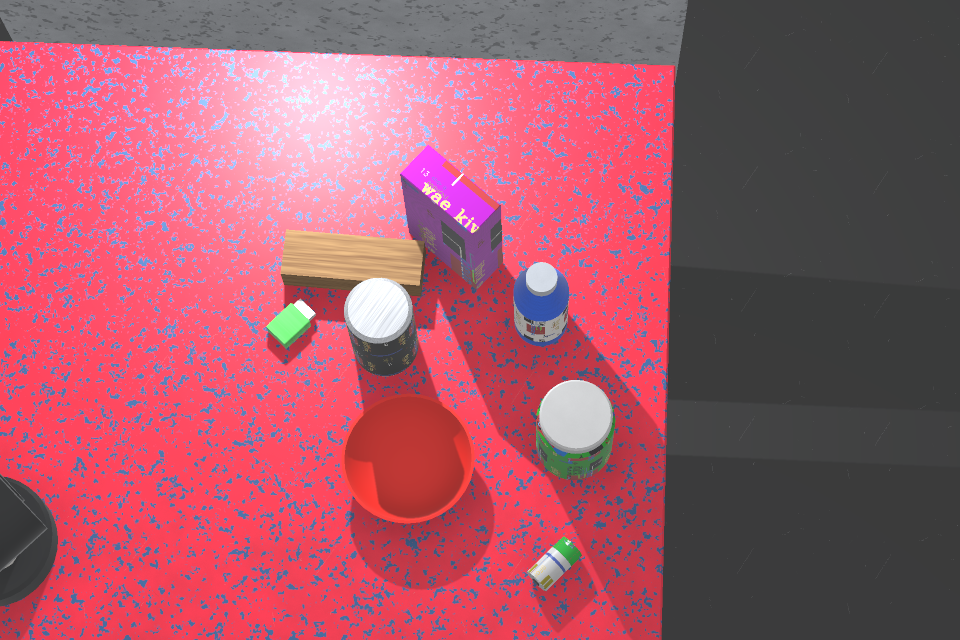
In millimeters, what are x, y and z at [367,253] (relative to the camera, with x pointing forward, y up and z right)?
(2197, 67, -113)

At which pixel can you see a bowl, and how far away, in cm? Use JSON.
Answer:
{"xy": [407, 458], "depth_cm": 216.5}

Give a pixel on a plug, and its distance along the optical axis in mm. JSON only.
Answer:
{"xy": [291, 323], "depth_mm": 2196}

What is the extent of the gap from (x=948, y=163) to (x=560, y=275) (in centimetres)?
124.5

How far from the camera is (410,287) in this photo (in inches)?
86.40

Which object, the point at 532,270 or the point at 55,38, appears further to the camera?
the point at 55,38

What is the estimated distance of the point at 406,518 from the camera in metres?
2.124

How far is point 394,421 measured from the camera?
7.116 feet

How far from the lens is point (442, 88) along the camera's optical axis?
7.506ft

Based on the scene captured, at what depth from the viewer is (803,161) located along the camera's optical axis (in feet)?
10.469

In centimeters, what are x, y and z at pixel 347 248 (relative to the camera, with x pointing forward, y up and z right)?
(219.9, 7.2, -13.3)

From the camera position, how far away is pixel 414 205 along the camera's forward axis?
2135 millimetres

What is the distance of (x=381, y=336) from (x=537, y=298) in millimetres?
154

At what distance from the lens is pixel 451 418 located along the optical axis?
2152 millimetres

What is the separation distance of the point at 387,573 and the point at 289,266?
1.061 feet

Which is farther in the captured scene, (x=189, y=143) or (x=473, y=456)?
(x=189, y=143)

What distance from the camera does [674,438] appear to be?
307.0 centimetres

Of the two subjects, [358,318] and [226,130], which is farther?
[226,130]

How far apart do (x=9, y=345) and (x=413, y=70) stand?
1.656 feet
